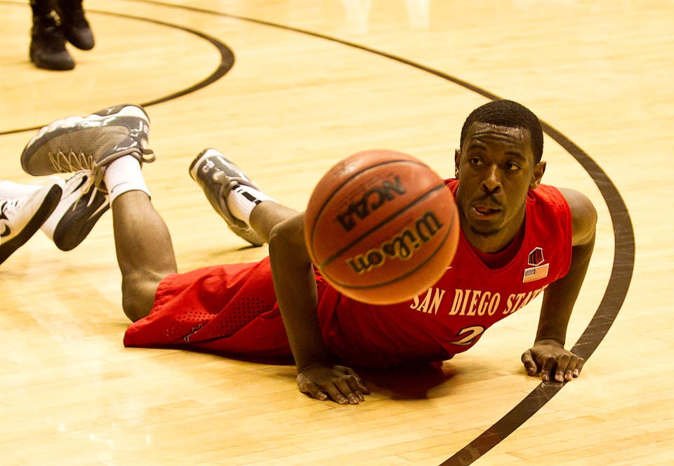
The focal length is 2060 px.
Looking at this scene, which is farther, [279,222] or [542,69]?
[542,69]

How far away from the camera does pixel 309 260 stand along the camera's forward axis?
4.84 m

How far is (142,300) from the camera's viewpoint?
5.90m

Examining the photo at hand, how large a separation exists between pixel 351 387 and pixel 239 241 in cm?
246

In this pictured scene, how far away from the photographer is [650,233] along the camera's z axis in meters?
7.29

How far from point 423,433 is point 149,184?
403cm

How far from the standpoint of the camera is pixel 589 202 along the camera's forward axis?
16.7ft

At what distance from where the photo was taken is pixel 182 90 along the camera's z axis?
1152cm

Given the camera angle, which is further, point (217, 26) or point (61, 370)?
point (217, 26)

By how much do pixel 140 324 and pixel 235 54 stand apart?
7.51m

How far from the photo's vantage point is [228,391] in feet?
17.0

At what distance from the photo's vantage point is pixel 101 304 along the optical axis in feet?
21.3

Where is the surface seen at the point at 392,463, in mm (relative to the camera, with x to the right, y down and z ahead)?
(120, 494, 4426)

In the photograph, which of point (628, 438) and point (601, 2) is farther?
point (601, 2)

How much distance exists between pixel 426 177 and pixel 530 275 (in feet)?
2.37

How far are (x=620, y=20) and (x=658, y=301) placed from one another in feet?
29.4

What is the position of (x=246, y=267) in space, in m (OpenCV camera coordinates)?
(-0.25, 0.10, 5.68)

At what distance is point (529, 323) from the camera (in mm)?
6043

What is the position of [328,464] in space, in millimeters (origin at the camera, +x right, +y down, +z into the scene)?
(-17, 498, 4445)

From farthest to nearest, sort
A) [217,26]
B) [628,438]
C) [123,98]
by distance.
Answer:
[217,26], [123,98], [628,438]

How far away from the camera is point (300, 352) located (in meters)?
5.06

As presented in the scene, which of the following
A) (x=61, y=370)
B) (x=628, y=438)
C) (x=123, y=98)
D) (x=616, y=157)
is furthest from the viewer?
(x=123, y=98)

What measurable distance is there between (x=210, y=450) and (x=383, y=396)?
65 centimetres
